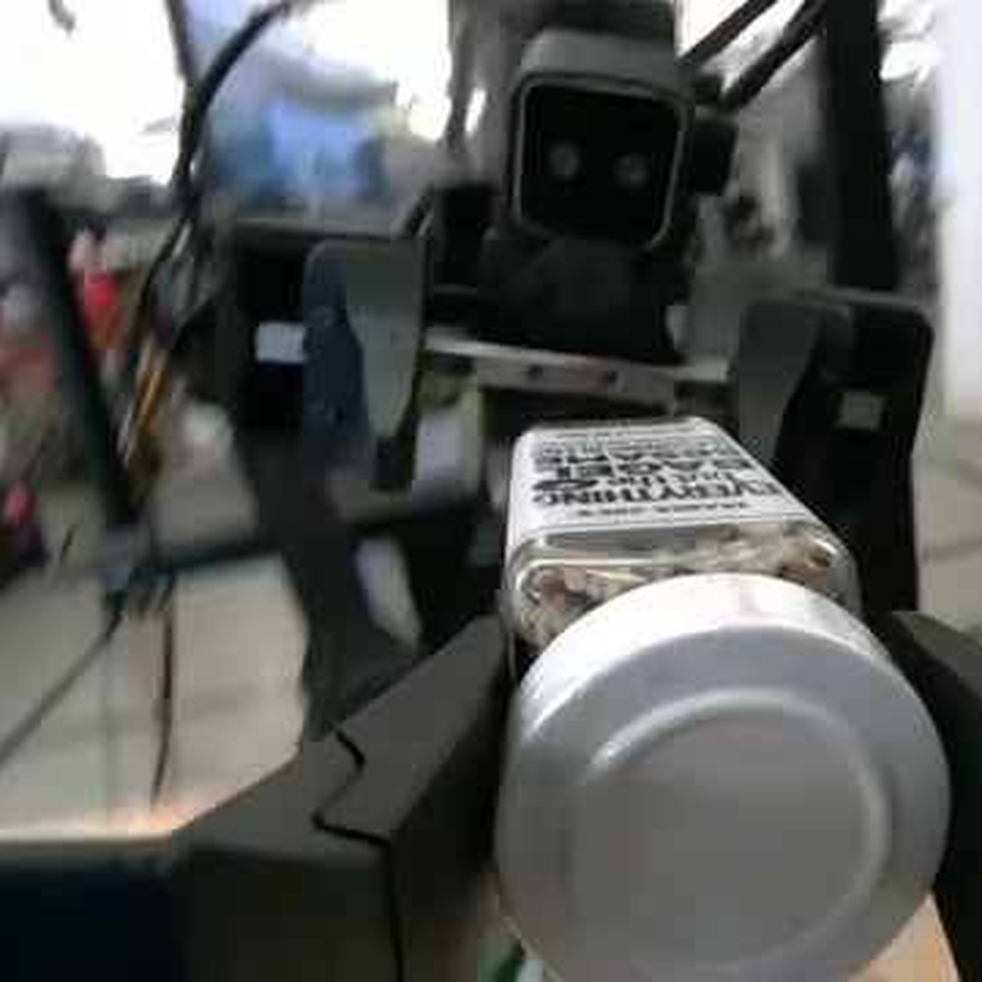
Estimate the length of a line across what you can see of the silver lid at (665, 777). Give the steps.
Physical size ≈ 4.2 cm
Edge pixels: (503, 777), (947, 777)
Size in the image = 947 − 503 = 444 px
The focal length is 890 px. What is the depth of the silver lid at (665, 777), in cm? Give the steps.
Depth = focal length × physical size ÷ size in the image = 890 × 4.2 ÷ 444 = 8.4 cm
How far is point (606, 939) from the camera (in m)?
0.081
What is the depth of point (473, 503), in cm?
102.8
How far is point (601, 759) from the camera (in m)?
0.078
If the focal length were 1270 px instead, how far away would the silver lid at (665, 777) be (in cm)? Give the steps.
Depth = focal length × physical size ÷ size in the image = 1270 × 4.2 ÷ 444 = 12.0 cm
